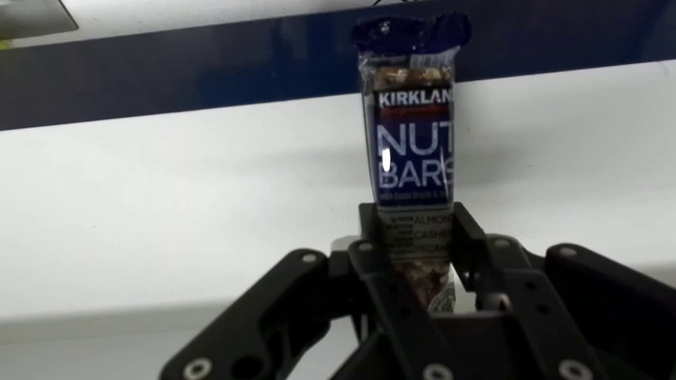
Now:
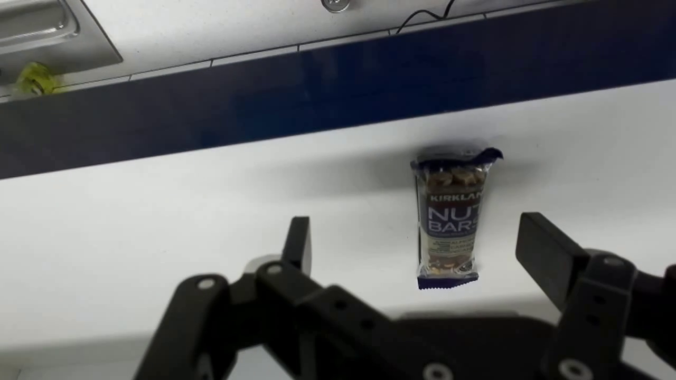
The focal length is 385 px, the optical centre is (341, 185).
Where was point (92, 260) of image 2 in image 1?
[15, 233]
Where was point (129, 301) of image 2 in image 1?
[62, 278]
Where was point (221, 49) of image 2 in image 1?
[185, 22]
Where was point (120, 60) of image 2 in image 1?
[75, 27]
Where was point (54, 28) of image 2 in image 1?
out of view
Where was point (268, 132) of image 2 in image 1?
[193, 103]
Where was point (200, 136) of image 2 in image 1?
[121, 104]
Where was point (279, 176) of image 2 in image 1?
[207, 150]
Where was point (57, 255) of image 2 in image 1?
out of view
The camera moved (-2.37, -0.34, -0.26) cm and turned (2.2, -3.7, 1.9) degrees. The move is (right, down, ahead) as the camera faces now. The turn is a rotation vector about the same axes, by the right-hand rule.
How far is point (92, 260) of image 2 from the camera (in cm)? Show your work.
Match in image 1: (15, 233)
Lens distortion: small
With the camera's turn undone = (15, 233) rotated by (-2.2, 3.7, -1.9) degrees = (56, 255)
Parallax in x = 56 - 92 = -36 px
Pixels from centre = 56 - 341 = -285 px
Depth = (focal length * move right - pixels from centre * move ahead) / parallax = (385 * (-2.37) - (-285) * (-0.26)) / (-36) = (-912.45 - 74.1) / (-36) = -986.55 / (-36) = 27.4 cm
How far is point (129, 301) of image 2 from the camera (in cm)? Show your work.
Match in image 1: (62, 278)
Lens distortion: small
With the camera's turn undone = (62, 278) rotated by (-2.2, 3.7, -1.9) degrees = (99, 298)
Parallax in x = 99 - 129 = -30 px
Pixels from centre = 99 - 341 = -242 px
Depth = (focal length * move right - pixels from centre * move ahead) / parallax = (385 * (-2.37) - (-242) * (-0.26)) / (-30) = (-912.45 - 62.92) / (-30) = -975.37 / (-30) = 32.5 cm
